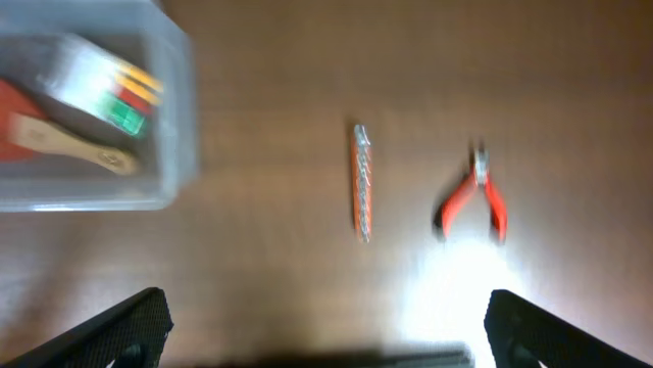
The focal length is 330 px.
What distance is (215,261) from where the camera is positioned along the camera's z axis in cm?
40.5

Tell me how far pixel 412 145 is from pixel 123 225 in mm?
356

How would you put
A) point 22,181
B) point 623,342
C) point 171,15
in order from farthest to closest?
point 623,342
point 22,181
point 171,15

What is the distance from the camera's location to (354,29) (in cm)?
35.8

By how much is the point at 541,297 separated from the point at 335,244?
27.1 centimetres

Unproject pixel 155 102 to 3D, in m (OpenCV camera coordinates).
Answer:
(-0.189, -0.090, 0.370)

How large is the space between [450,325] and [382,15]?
1.252 ft

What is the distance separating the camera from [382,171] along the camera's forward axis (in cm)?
38.5

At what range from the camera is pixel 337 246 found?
40.2cm

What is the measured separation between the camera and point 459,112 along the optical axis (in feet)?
1.23

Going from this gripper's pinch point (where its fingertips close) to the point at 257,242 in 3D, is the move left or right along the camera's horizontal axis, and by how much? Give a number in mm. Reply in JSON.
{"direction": "left", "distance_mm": 79}

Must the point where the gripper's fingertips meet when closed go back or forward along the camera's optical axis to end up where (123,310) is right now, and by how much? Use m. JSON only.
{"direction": "back", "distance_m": 0.018}

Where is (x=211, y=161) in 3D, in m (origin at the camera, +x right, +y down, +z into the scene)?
(-0.129, -0.025, 0.383)

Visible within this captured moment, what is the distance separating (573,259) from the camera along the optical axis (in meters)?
0.41

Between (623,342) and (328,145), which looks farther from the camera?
(623,342)

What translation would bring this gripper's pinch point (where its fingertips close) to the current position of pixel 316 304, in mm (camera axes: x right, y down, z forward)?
(-8, 117, 320)

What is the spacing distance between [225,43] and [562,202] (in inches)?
17.02

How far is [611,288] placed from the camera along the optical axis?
1.357 ft

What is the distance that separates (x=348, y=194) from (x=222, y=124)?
0.17 m

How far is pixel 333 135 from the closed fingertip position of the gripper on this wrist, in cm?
29.7

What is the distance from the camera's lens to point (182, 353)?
0.43 metres

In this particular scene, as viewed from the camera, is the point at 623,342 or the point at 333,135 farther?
the point at 623,342

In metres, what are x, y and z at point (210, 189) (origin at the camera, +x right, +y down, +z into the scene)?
(-0.132, 0.008, 0.389)

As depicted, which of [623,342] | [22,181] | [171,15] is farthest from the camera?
[623,342]

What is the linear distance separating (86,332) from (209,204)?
33.7 centimetres

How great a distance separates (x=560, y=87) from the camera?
1.214 feet

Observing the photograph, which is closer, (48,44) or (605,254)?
(48,44)
